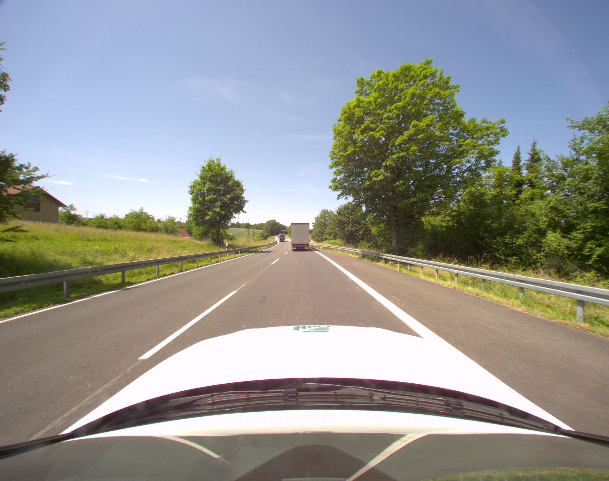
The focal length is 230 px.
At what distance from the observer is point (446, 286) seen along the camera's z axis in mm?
7962

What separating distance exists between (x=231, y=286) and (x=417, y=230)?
14.8m

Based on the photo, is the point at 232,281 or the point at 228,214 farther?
the point at 228,214

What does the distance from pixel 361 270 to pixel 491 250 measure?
13147 mm

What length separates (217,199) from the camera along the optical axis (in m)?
27.3

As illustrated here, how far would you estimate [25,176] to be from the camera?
8.82 meters

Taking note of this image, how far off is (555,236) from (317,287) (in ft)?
41.2

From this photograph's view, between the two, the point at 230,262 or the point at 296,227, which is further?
the point at 296,227

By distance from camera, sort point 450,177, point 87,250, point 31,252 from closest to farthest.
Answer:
1. point 31,252
2. point 87,250
3. point 450,177

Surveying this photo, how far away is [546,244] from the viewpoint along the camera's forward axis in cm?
1123

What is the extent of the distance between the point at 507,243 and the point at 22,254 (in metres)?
26.9

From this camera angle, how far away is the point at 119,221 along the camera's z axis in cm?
6068

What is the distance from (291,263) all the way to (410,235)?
9129 mm

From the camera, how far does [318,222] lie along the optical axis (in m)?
76.5

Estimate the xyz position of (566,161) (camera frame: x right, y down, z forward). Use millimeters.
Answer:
(13154, -3925, 11615)

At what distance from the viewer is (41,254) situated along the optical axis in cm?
1001

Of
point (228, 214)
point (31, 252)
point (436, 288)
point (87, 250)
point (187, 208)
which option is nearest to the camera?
point (436, 288)

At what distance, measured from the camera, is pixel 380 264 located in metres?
15.1

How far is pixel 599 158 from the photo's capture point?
859cm

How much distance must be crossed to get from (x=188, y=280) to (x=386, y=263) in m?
12.1

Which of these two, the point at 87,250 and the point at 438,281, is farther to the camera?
the point at 87,250

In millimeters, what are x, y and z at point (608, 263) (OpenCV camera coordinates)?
(12962, 1055, 9844)

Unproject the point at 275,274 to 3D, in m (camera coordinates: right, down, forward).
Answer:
(-1.45, 1.51, 9.86)
